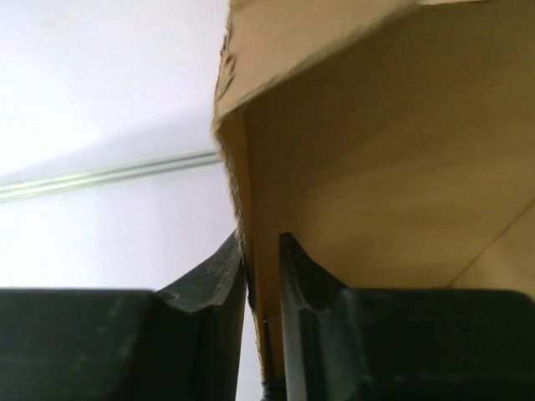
the cardboard near x=374, y=120 depth from viewpoint	17.4 cm
the cardboard near x=374, y=120 left-right offset	5.9 cm right
